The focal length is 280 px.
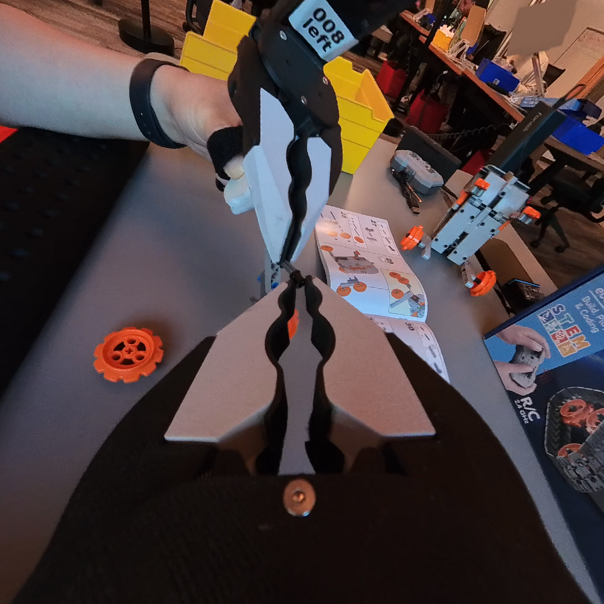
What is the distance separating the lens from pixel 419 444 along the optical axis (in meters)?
0.062

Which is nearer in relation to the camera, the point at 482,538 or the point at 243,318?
the point at 482,538

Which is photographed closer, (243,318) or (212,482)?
(212,482)

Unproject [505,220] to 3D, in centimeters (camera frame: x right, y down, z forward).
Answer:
(26.2, -10.3, 35.4)

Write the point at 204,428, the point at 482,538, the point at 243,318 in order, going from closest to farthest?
the point at 482,538 → the point at 204,428 → the point at 243,318

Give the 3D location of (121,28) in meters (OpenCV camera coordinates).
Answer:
(-1.291, -1.947, 2.023)

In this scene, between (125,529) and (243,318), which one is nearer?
(125,529)

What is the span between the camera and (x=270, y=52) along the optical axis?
0.559 feet

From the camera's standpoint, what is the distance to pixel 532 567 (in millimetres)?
44

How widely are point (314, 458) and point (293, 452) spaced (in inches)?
0.65

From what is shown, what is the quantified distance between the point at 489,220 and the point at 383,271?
0.168 m

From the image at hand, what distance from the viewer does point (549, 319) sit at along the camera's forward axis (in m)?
0.271

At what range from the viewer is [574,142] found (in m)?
1.695

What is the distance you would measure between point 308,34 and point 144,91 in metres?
0.140

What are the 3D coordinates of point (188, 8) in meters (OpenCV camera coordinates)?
(-0.667, -1.722, 1.663)

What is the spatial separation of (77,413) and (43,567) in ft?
0.506

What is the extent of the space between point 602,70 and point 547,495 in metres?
3.698

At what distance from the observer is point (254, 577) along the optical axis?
41 millimetres

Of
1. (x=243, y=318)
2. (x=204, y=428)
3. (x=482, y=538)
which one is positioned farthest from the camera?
(x=243, y=318)

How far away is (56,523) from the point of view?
13.8 cm

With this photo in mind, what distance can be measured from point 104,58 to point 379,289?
1.052 feet

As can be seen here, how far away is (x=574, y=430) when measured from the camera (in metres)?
0.235

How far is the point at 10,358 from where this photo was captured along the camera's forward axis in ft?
0.531
